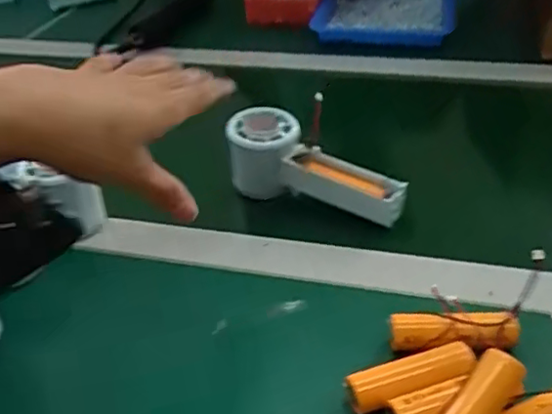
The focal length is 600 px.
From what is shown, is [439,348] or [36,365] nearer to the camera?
[439,348]

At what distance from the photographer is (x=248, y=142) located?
477 mm

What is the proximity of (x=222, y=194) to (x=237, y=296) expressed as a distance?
9.0cm

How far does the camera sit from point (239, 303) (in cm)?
40.9

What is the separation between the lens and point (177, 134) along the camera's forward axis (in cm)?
32.0

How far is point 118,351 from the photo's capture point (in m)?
0.395

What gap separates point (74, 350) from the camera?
0.394m

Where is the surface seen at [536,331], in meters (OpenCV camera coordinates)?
(0.154, 0.074, 0.360)

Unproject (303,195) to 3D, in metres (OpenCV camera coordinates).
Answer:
(0.023, -0.009, 0.510)

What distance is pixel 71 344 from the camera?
39.6 centimetres

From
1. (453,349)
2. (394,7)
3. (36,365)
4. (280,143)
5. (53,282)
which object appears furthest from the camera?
(394,7)

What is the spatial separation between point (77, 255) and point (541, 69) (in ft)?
1.730

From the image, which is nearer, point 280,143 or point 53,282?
point 53,282

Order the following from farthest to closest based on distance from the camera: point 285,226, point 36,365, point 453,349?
point 285,226 → point 36,365 → point 453,349

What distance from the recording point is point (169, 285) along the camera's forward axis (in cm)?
42.2

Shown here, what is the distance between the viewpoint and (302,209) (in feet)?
1.696

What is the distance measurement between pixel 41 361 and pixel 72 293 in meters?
0.050

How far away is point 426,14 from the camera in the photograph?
0.814 m

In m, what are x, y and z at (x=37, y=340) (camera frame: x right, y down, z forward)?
(-0.159, 0.089, 0.395)

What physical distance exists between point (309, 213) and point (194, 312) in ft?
0.498

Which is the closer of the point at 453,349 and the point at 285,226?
the point at 453,349

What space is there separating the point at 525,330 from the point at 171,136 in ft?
0.773

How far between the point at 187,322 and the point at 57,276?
0.348ft
